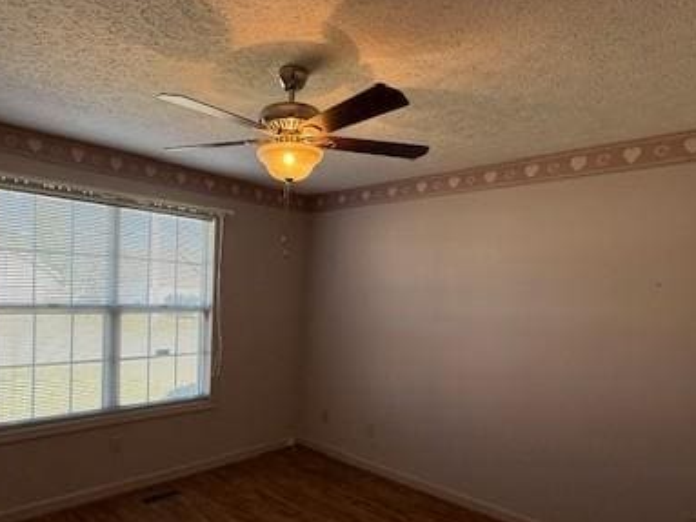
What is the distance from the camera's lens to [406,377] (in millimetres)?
4069

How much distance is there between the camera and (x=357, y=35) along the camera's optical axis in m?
1.87

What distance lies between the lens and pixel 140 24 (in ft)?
5.67

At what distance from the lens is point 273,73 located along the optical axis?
2.15 metres

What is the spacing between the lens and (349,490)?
12.2 ft

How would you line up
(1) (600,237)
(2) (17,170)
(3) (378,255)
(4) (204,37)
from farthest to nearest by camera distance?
1. (3) (378,255)
2. (1) (600,237)
3. (2) (17,170)
4. (4) (204,37)

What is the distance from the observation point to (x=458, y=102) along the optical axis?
258 cm

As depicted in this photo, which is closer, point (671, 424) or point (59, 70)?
point (59, 70)

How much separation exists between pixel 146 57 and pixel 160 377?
8.11 ft

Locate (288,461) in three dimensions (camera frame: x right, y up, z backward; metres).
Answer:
(-0.56, -1.82, -4.21)

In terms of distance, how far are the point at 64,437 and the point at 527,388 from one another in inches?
125

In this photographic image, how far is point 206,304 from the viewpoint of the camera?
3.94 m

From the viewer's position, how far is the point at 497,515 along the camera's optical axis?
3.49 m

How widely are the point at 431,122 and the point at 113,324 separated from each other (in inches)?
97.4

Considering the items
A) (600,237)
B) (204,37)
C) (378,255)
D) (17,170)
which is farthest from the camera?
(378,255)

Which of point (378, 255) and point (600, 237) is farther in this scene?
point (378, 255)

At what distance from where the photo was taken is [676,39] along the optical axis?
201cm

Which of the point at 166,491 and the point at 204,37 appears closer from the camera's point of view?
the point at 204,37

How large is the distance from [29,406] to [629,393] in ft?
12.1

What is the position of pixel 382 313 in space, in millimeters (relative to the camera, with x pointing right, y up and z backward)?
(262, -472, -4263)

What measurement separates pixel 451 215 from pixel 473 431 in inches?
64.2

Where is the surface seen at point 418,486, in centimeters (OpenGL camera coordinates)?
(54, -182, -387)

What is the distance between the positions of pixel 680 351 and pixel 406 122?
198 cm
